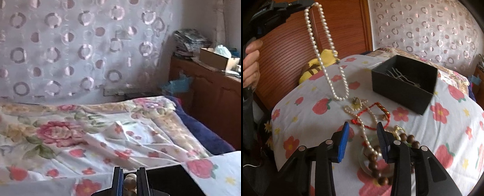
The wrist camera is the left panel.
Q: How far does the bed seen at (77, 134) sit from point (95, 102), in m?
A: 1.14 meters
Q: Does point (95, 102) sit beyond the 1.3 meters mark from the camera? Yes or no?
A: yes
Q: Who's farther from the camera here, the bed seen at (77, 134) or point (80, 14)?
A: point (80, 14)
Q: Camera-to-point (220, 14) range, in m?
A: 1.95 meters
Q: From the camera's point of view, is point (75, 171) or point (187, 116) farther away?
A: point (187, 116)
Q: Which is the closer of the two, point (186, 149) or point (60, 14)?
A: point (186, 149)
